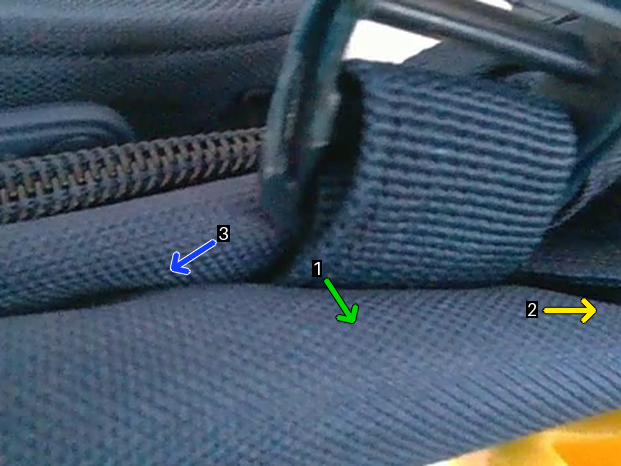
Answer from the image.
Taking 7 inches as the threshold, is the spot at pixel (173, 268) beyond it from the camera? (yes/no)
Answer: No
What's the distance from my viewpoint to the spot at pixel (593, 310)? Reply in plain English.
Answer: The distance from the camera to the spot at pixel (593, 310) is 2.9 inches.
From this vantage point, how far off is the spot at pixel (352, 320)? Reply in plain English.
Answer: From where the picture was taken, the spot at pixel (352, 320) is about 2.7 inches away.
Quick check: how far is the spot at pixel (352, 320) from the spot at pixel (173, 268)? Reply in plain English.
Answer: As the crow flies, the spot at pixel (352, 320) to the spot at pixel (173, 268) is 0.8 inches.
